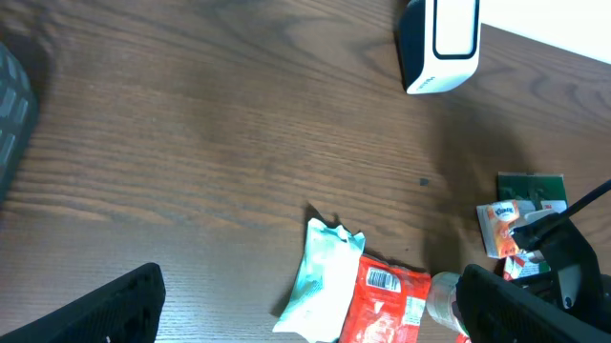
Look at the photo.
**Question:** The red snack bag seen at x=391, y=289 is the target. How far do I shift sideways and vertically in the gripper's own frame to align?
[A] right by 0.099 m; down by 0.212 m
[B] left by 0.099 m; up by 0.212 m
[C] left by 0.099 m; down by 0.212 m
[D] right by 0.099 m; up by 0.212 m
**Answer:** [A]

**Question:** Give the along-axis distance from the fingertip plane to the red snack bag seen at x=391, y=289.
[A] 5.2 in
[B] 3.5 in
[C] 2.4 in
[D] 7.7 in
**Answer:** [D]

